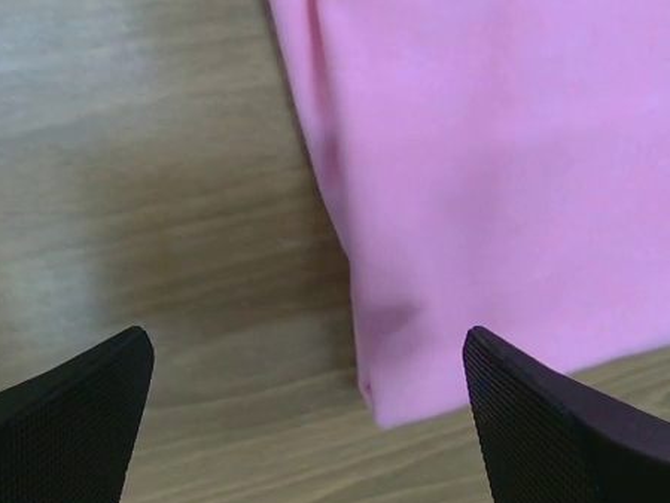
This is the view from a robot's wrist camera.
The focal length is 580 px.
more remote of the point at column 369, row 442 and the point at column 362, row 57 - the point at column 369, row 442
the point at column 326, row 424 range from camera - 197 millimetres
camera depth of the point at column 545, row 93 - 153 millimetres
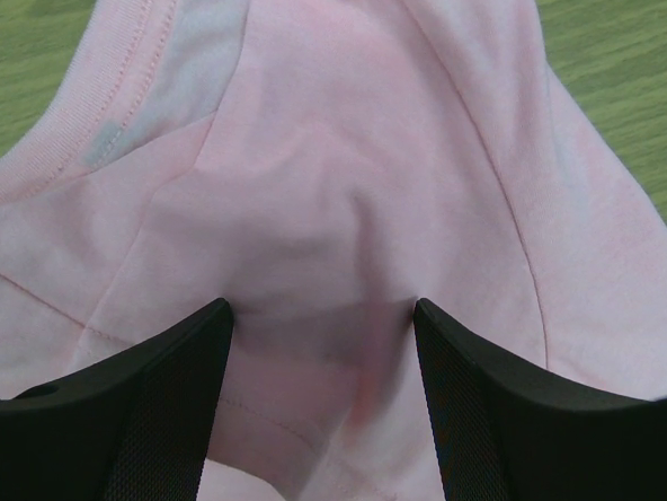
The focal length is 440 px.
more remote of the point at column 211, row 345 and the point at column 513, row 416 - the point at column 211, row 345
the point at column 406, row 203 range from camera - 153 millimetres
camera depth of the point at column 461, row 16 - 141 millimetres
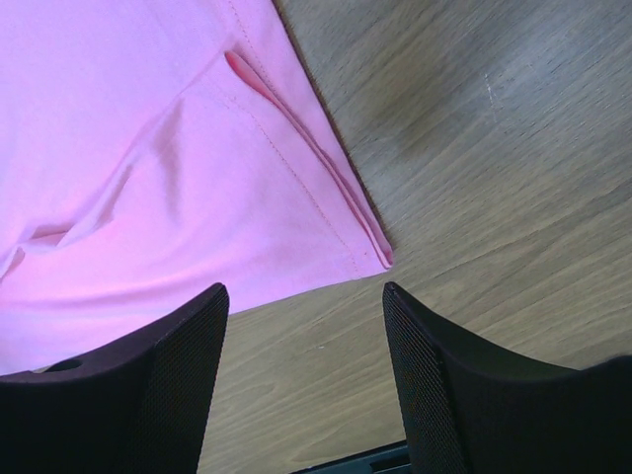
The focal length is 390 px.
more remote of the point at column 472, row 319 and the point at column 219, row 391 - the point at column 219, row 391
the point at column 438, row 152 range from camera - 182 millimetres
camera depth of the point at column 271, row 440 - 374 millimetres
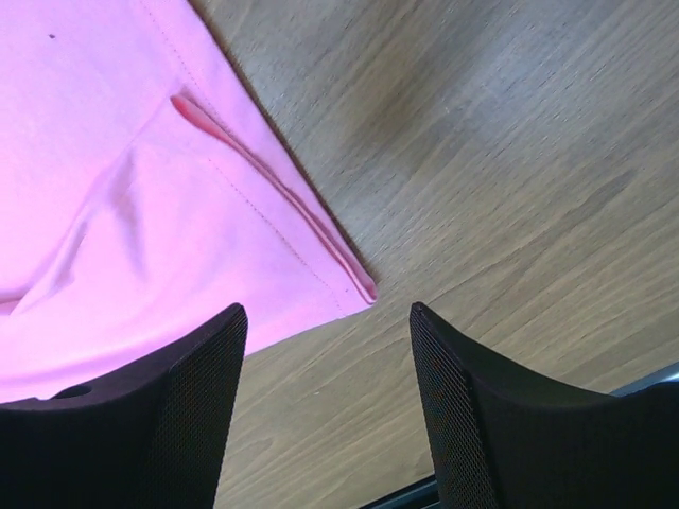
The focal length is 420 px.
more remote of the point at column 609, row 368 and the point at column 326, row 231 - the point at column 609, row 368
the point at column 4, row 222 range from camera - 225 millimetres
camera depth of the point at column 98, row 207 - 210 millimetres
